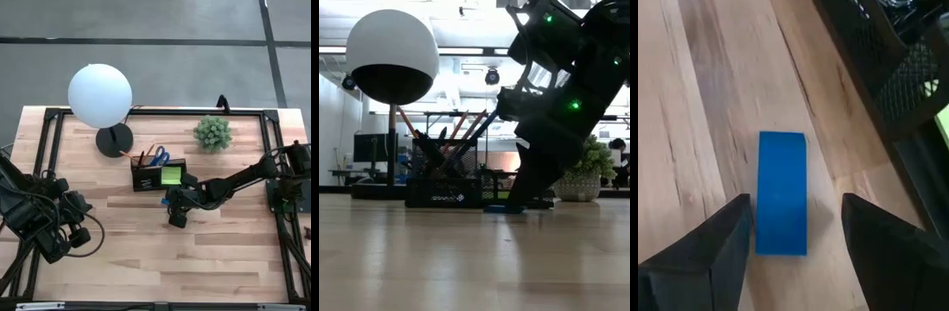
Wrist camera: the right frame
the small blue block at (781, 192) width across:
18 millimetres
the small blue block at (781, 192) camera depth:
106 millimetres
est. length of the small blue block at (781, 192):
47 millimetres
